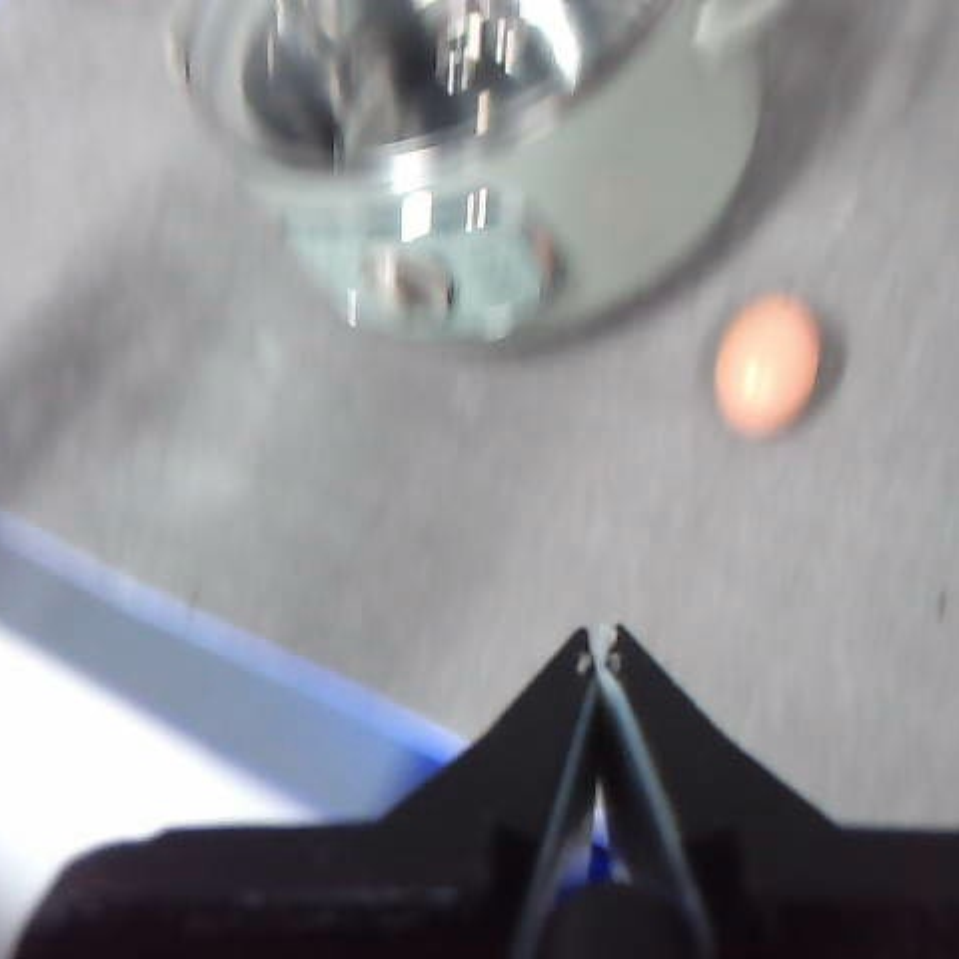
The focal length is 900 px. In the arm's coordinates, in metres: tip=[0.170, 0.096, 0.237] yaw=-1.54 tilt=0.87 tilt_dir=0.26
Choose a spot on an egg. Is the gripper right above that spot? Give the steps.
Egg: at (770, 362)
Where the gripper would land: (752, 822)
Gap right in the image ≈ 0.021 m
Gap up in the image ≈ 0.175 m
Image right, in the arm's axes = (cos(yaw), sin(yaw)) = (cos(-1.54), sin(-1.54)) = (0.031, -1.000)
Image up, in the arm's axes = (-sin(yaw), cos(yaw)) = (1.000, 0.031)
Move = gap right · image right + gap up · image up = 0.021 · (0.031, -1.000) + 0.175 · (1.000, 0.031) = (0.176, -0.016) m
Target = tip + move = (0.170, 0.096) + (0.176, -0.016) = (0.346, 0.080) m
Distance to move = √(0.176² + (-0.016)²) = 0.177 m
Lined up (within 0.02 m)? 0.177 ≥ 0.02, so no
